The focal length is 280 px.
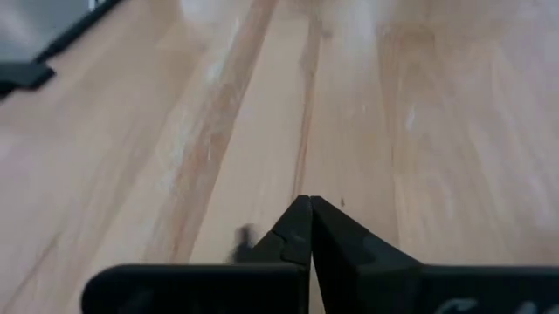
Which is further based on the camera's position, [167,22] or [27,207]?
[167,22]

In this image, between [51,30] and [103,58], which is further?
[51,30]

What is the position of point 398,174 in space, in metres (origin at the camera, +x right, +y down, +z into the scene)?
(0.062, 0.009, 0.149)

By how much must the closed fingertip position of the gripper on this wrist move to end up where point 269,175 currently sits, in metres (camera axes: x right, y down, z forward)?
(-0.017, -0.009, 0.045)

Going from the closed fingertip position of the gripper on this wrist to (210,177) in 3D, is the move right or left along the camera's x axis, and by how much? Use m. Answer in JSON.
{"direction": "left", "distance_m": 0.050}

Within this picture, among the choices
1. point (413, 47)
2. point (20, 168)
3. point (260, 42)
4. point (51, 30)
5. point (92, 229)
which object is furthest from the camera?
point (51, 30)

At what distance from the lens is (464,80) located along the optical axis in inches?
7.53

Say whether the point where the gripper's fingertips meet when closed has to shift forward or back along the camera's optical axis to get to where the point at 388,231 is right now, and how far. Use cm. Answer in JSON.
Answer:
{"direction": "forward", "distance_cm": 2.1}

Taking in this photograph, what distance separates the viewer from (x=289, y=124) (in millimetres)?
177

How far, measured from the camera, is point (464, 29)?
0.23 meters

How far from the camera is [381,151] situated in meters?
0.16

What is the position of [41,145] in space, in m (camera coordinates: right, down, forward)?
(-0.155, -0.008, 0.182)

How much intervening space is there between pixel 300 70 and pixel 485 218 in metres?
0.15

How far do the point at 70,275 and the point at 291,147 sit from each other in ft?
0.41

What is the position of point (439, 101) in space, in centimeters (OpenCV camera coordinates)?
(10.2, -3.6, 18.0)

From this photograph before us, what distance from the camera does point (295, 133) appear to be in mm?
172

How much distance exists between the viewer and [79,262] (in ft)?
0.43

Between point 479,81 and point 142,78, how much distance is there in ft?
0.80

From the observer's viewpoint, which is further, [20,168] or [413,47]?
[413,47]

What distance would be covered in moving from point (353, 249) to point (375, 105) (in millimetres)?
136

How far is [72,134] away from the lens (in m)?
0.19

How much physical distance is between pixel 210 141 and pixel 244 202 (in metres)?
0.05

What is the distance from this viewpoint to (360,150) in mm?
160

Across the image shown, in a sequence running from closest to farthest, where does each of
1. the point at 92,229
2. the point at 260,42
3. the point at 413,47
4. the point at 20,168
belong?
the point at 92,229 < the point at 20,168 < the point at 413,47 < the point at 260,42

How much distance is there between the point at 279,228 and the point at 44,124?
0.674ft

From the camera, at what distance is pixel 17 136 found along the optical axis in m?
0.19

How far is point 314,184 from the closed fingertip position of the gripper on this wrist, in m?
0.04
